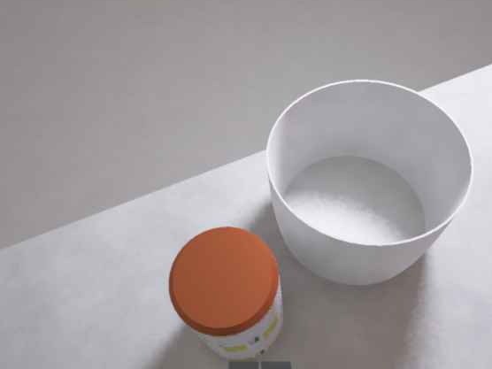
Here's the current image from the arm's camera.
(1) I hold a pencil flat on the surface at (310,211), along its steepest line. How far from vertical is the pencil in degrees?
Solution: 90
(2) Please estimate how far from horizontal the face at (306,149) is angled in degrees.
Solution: 85
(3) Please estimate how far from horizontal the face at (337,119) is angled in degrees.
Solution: 88
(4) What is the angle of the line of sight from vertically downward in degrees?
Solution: 31
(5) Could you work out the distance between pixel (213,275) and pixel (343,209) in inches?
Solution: 7.1
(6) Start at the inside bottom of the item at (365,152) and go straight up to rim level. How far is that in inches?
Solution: 4.1
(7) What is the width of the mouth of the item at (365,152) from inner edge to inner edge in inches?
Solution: 5.8
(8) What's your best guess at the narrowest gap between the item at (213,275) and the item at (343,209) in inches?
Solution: 1.2
